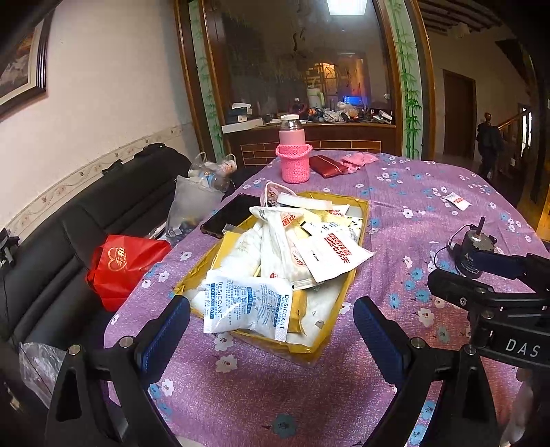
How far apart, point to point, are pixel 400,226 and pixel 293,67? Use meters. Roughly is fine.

I get 1.43 m.

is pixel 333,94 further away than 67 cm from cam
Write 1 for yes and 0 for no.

1

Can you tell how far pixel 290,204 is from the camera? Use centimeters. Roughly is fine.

It's about 31 cm away.

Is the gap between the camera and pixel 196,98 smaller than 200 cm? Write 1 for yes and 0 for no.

1

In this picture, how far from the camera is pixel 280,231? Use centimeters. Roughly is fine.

About 23 cm.

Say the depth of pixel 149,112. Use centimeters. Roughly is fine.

Around 121 cm.

